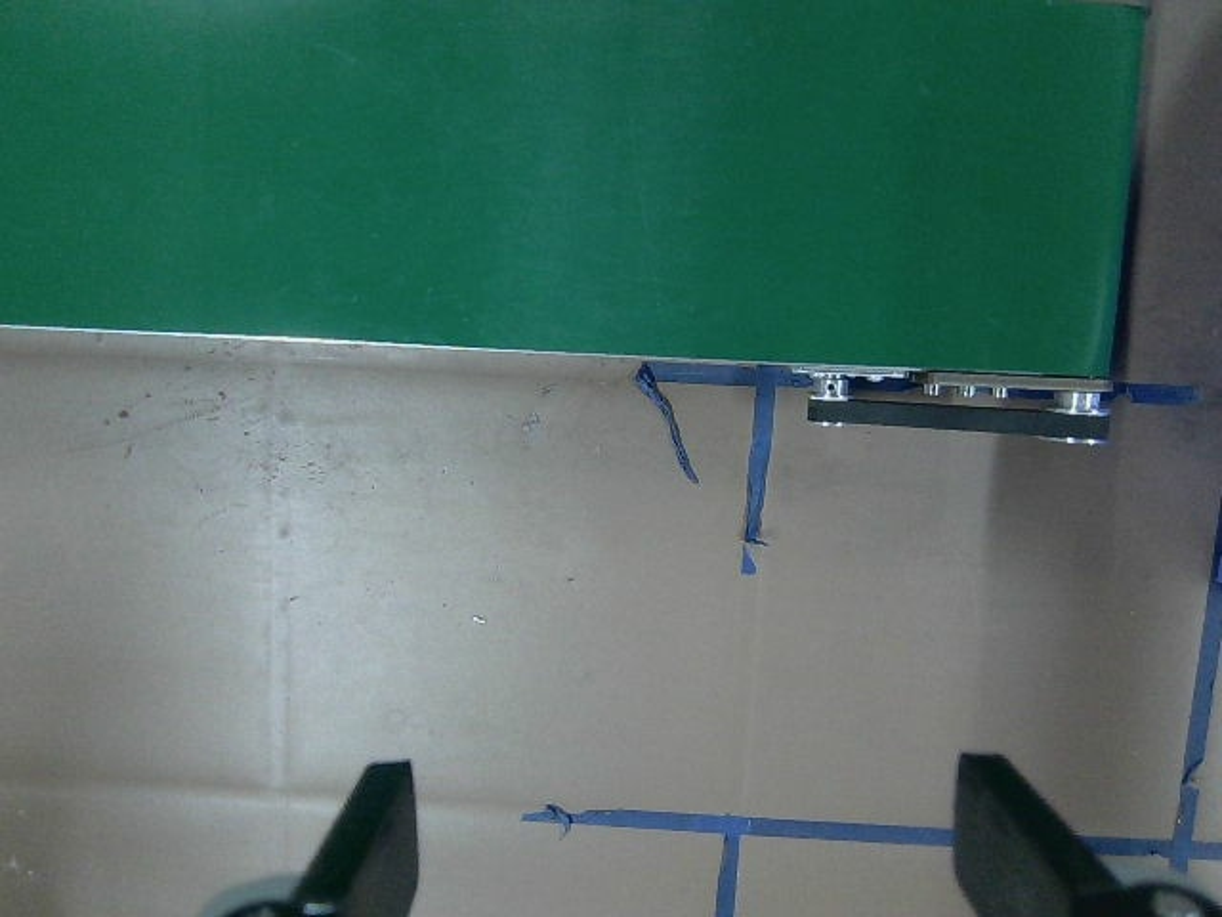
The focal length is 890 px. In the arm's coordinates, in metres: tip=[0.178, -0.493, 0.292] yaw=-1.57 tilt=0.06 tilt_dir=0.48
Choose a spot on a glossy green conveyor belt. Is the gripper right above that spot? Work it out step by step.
Glossy green conveyor belt: pixel (875, 182)
Where the gripper would land: (657, 538)
Gap right in the picture ≈ 0.092 m
Gap up in the picture ≈ 0.158 m
Picture right, in the arm's axes = (cos(yaw), sin(yaw)) = (cos(-1.57), sin(-1.57)) = (0.001, -1.000)
Picture up, in the arm's axes = (-sin(yaw), cos(yaw)) = (1.000, 0.001)
Move = gap right × picture right + gap up × picture up = 0.092 × (0.001, -1.000) + 0.158 × (1.000, 0.001) = (0.158, -0.092) m
Goal = tip + move = (0.178, -0.493) + (0.158, -0.092) = (0.336, -0.585) m
Length of the move = √(0.158² + (-0.092)²) = 0.183 m
Lined up (within 0.02 m)? 0.183 ≥ 0.02, so no
